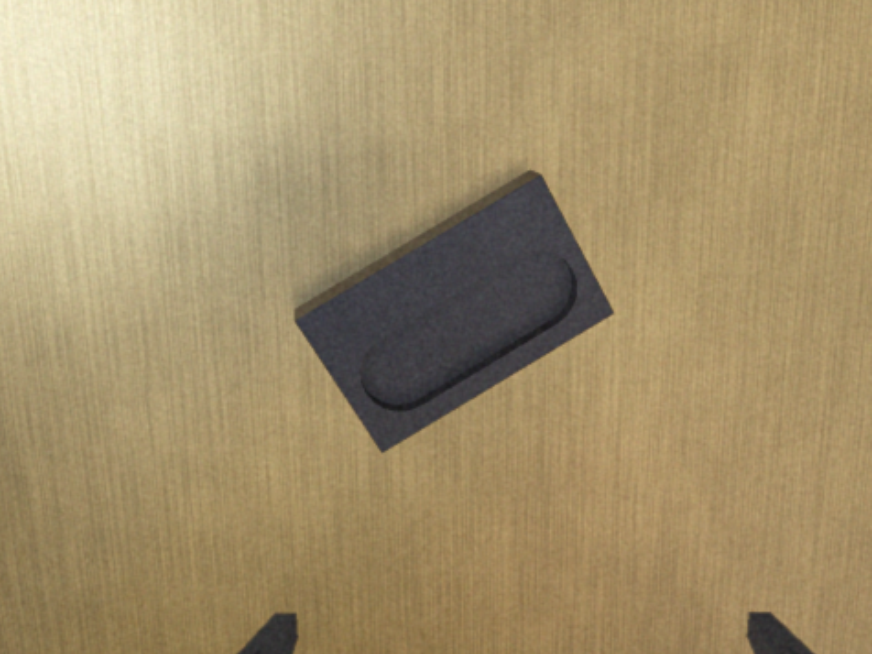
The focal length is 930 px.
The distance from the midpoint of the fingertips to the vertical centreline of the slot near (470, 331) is 2.1 cm.
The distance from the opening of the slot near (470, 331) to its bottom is 0.6 cm.
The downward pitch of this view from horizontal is 73 degrees.
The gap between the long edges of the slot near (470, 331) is 2.4 cm.
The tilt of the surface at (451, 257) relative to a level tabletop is 0 degrees.
